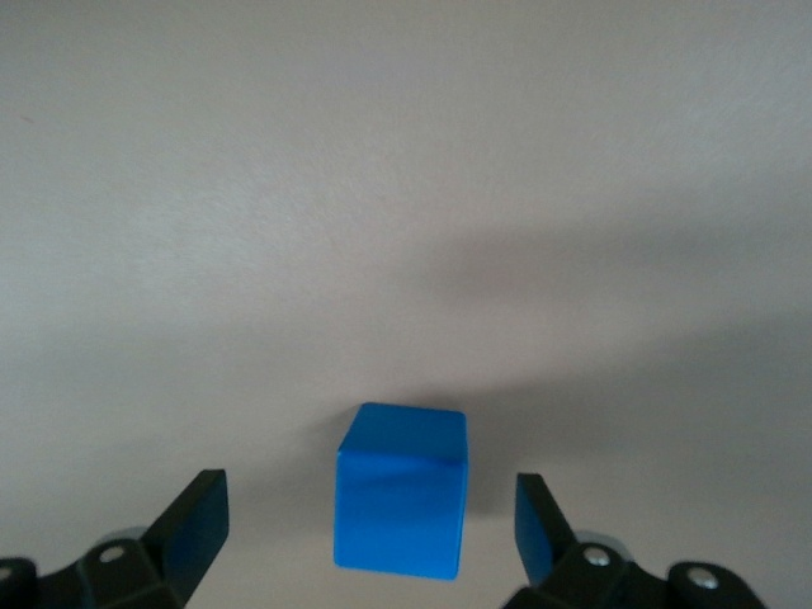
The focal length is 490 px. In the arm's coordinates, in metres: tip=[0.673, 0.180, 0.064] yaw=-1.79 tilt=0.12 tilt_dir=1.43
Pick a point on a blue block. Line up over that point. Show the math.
Blue block: pixel (402, 492)
Spot straight below the gripper: (384, 463)
Offset right in the image ≈ 0.007 m
Offset up in the image ≈ -0.011 m
Image right, in the arm's axes = (cos(yaw), sin(yaw)) = (cos(-1.79), sin(-1.79)) = (-0.217, -0.976)
Image up, in the arm's axes = (-sin(yaw), cos(yaw)) = (0.976, -0.217)
Move = offset right · image right + offset up · image up = 0.007 · (-0.217, -0.976) + (-0.011) · (0.976, -0.217) = (-0.012, -0.004) m
Goal = tip + move = (0.673, 0.180) + (-0.012, -0.004) = (0.661, 0.176) m
Length of the move = √((-0.012)² + (-0.004)²) = 0.013 m
Lined up already (within 0.02 m)? 0.013 < 0.02, so yes
